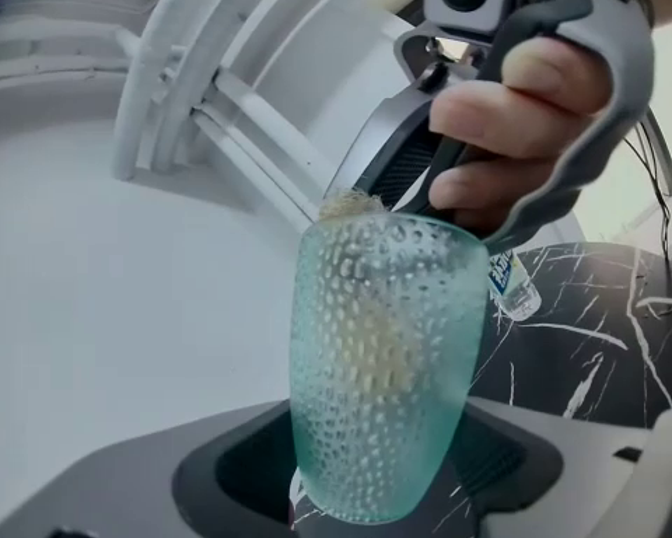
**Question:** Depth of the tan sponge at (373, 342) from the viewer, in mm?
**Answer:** Looks like 51mm.

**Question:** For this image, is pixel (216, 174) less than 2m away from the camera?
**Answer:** yes

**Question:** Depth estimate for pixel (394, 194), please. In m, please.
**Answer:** Maybe 0.100m.

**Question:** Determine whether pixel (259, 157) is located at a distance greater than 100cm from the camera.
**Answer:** no

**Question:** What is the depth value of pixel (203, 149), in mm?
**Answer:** I'd estimate 1043mm.

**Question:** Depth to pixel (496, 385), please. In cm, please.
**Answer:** 22.0cm or so.

